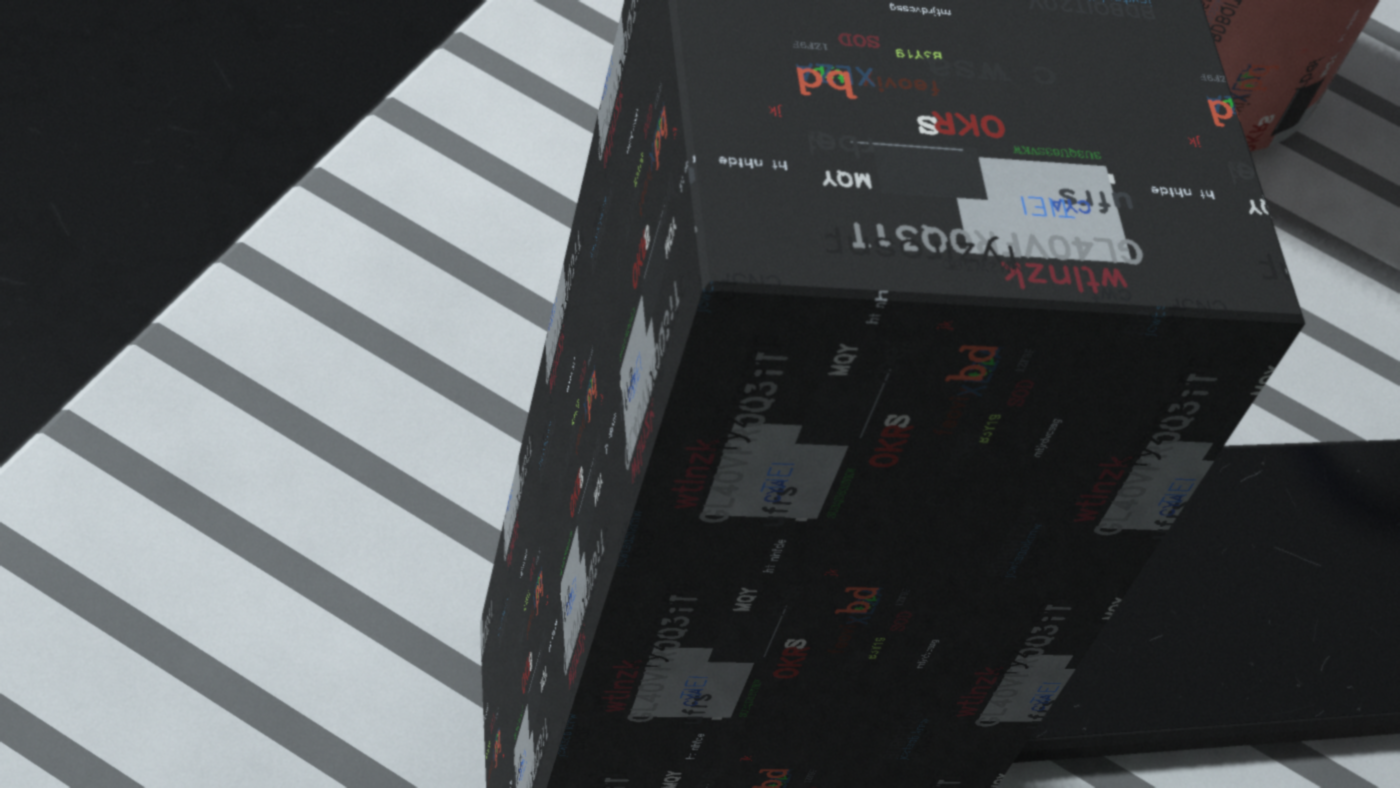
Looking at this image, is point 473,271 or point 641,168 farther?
point 473,271

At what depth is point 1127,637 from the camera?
46.6 centimetres

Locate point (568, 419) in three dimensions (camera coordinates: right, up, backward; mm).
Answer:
(-21, -4, -344)

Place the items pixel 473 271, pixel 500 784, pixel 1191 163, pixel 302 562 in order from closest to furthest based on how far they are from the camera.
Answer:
pixel 1191 163 → pixel 500 784 → pixel 302 562 → pixel 473 271

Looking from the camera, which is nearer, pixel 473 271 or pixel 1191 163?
pixel 1191 163

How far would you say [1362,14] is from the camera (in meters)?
0.542

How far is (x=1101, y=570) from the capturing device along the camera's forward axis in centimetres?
31.0

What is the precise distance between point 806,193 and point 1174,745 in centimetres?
23.4

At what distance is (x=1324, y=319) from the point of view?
0.546 metres

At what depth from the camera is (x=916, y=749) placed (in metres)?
0.350

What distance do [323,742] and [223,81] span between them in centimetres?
144.6

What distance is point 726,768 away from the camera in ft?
1.146

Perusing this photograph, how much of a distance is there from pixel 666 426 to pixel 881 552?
0.146ft

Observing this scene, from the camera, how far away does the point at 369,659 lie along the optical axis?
0.437 metres

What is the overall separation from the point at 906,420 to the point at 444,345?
227mm

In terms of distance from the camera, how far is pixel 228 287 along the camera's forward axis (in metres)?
0.485

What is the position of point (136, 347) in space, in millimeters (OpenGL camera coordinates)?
(-121, 10, -470)

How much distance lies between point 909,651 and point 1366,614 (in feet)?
0.645

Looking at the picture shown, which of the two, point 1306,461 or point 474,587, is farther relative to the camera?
point 1306,461

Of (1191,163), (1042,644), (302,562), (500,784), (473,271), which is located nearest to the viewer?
(1191,163)

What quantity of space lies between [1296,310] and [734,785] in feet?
0.434

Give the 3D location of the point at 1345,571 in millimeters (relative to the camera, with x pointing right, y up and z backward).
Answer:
(144, -39, -489)

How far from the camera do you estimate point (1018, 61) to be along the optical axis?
284 millimetres
